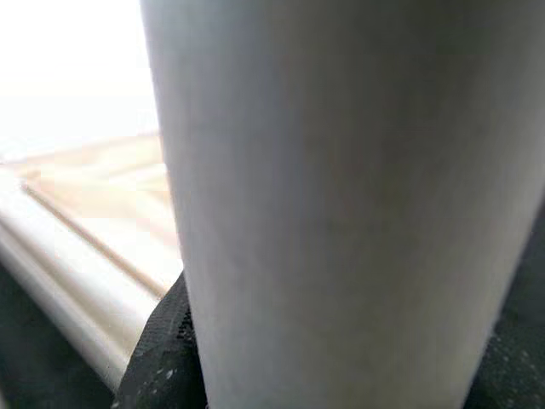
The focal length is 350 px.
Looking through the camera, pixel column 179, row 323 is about 6.5 cm away.
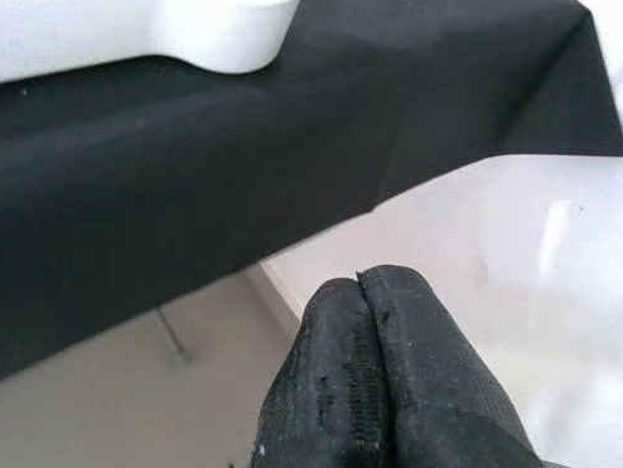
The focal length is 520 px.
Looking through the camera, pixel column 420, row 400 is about 6.1 cm away.
